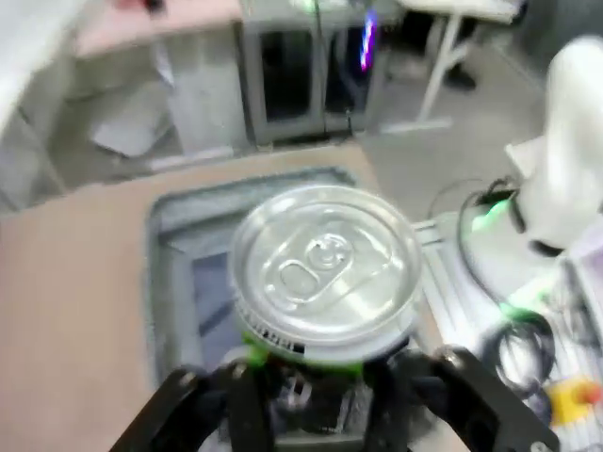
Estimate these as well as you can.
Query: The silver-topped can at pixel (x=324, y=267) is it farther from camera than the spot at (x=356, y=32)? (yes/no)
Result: no
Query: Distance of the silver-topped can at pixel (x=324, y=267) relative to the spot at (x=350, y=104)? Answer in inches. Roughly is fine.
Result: 60 in
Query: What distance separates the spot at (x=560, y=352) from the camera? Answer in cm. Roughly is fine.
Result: 44 cm
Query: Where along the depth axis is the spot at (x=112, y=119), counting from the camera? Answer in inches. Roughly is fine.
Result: 65 in
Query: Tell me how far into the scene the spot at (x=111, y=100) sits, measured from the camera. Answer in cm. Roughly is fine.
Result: 175 cm
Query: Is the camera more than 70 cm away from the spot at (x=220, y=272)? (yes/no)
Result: no
